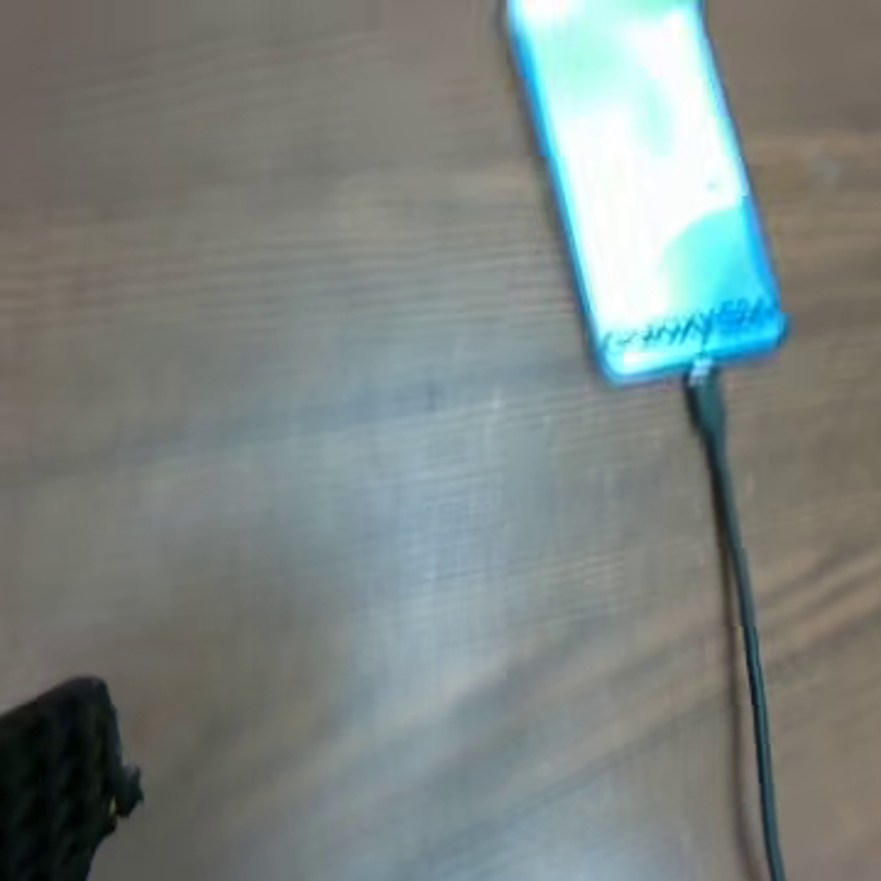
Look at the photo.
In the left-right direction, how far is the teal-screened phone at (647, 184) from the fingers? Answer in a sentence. Taken left-right from the claw, the teal-screened phone at (647, 184) is located 0.051 m to the right.
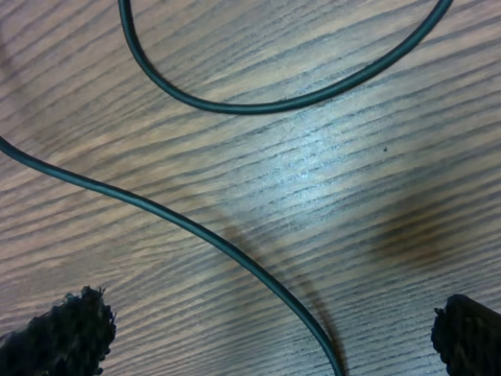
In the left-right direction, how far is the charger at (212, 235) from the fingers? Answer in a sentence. Taken left-right from the claw, the charger at (212, 235) is located 0.028 m to the left.
